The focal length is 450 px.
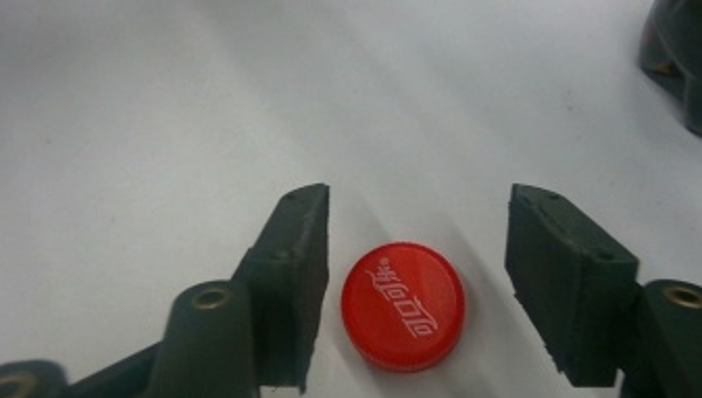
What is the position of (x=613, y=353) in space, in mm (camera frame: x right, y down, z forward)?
(41, 24, 68)

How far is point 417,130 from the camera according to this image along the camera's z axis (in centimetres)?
14.1

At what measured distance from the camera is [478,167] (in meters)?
0.13

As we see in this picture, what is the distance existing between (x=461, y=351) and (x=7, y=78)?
185 millimetres

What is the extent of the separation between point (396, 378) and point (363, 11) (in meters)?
0.13

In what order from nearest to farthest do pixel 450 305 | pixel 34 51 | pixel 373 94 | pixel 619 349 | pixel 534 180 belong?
pixel 619 349
pixel 450 305
pixel 534 180
pixel 373 94
pixel 34 51

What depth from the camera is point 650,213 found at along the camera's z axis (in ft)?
0.39

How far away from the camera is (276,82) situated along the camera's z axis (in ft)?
0.51

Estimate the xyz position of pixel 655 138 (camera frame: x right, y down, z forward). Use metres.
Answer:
(0.091, -0.018, 0.129)

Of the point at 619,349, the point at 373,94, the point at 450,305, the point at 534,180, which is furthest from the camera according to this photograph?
the point at 373,94

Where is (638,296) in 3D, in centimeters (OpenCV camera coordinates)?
(4.2, 1.4, 6.4)

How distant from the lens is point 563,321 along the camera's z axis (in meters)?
0.07

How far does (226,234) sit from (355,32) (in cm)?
8.5

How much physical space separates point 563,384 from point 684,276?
43mm

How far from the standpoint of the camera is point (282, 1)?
17.4 centimetres

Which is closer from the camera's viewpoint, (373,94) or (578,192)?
(578,192)

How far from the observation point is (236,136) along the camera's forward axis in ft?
0.49

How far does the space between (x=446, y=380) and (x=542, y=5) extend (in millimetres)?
132

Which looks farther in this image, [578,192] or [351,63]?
[351,63]

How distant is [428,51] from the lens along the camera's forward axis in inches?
6.07

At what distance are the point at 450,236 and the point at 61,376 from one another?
0.09m

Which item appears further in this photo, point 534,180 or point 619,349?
point 534,180

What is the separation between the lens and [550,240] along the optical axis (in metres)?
0.08
